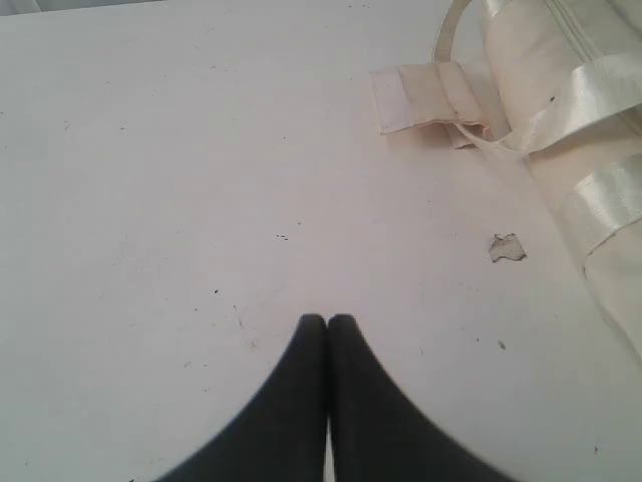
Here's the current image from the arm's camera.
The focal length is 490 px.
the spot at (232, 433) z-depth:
71 millimetres
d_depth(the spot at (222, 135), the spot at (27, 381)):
164 millimetres
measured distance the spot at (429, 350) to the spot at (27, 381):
221 millimetres
